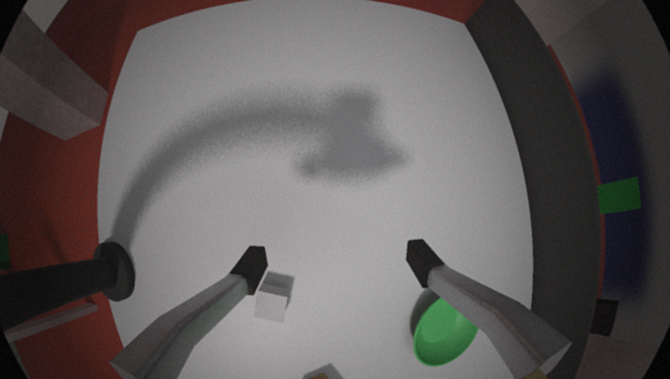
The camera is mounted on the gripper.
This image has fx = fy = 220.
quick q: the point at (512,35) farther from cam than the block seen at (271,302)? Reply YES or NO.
YES

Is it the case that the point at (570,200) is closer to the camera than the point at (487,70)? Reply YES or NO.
YES

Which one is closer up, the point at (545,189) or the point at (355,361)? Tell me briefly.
The closer one is the point at (355,361).

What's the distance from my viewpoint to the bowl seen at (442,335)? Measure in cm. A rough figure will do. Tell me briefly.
27 centimeters.

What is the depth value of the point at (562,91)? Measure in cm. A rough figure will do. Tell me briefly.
Maybe 23 centimeters.

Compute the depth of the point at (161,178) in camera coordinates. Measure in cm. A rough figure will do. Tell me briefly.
24 centimeters or so.

